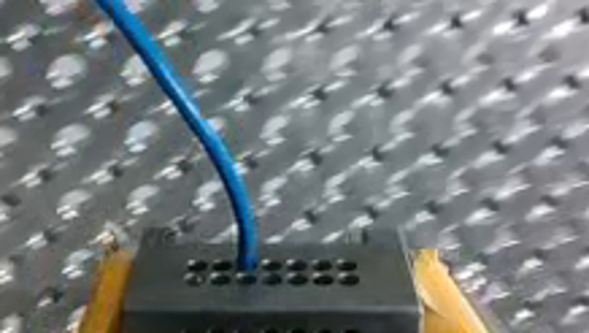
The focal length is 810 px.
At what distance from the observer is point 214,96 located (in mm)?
233

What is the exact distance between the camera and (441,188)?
10.26 inches

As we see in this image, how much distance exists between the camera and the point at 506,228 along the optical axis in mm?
273

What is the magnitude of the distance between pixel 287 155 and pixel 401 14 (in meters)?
0.053

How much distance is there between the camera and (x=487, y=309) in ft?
0.926

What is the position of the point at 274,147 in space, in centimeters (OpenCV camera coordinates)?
(-0.6, -0.6, 24.3)

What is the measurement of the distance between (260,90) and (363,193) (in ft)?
0.158

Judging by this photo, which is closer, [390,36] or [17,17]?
[17,17]

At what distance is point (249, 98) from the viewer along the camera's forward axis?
236mm

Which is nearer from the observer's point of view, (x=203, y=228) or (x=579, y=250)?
(x=203, y=228)

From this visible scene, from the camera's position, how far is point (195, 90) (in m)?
0.231

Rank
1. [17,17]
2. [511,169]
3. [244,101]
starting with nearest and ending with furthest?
[17,17] → [244,101] → [511,169]

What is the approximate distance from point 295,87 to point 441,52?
1.75 inches

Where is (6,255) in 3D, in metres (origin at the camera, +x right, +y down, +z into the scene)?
(-0.086, 0.027, 0.239)

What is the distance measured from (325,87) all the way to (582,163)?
3.62 inches

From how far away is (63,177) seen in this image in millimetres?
233

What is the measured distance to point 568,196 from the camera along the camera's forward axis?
27.2cm
